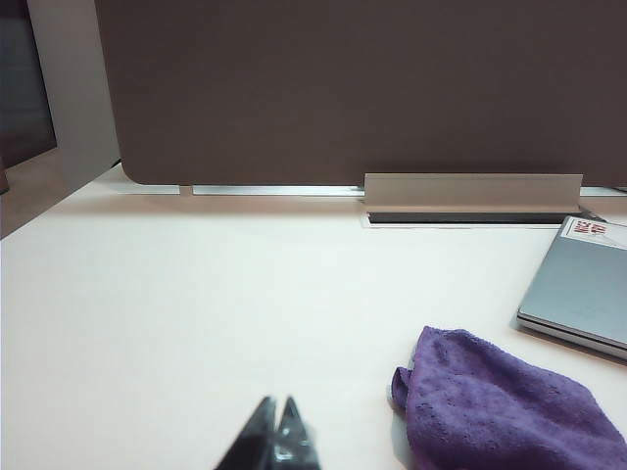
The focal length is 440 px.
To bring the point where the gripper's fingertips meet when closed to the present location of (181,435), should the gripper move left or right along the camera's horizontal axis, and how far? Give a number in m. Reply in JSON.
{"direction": "left", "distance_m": 0.088}

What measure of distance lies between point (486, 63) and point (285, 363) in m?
0.571

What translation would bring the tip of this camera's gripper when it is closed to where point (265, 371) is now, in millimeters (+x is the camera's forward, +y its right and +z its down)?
(278, -38, 76)

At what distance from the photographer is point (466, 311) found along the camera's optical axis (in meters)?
0.459

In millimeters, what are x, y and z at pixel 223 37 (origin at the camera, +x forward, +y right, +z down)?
(678, -149, -301)

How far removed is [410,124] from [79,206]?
0.569 metres

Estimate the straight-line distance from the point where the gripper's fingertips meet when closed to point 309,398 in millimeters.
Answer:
265

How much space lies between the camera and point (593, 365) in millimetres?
384

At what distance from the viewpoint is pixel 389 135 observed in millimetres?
749

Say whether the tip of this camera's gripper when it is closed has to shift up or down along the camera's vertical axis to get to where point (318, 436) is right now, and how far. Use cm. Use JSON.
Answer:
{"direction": "down", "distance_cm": 10.2}

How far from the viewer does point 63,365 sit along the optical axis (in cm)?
37.9

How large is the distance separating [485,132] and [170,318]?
581 millimetres

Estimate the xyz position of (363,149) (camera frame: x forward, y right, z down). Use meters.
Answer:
(0.759, 0.072, -0.148)

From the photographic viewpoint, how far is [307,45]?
684 millimetres

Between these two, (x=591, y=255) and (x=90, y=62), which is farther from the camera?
(x=90, y=62)

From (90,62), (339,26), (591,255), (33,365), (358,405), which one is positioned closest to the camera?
(358,405)

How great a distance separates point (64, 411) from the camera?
330 millimetres

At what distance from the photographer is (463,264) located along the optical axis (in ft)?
1.830

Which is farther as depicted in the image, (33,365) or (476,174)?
(476,174)

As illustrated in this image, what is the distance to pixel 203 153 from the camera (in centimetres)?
76.2

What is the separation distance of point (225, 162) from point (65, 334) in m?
0.421

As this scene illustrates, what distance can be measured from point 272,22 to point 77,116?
109.3cm

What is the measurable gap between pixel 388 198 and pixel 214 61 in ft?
1.171

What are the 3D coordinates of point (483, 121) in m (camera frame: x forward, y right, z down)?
(0.739, 0.267, -0.189)

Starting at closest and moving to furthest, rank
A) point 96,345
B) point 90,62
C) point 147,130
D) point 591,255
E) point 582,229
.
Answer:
point 96,345, point 591,255, point 582,229, point 147,130, point 90,62

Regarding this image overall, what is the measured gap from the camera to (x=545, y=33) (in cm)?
67.7

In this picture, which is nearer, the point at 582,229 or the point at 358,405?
the point at 358,405
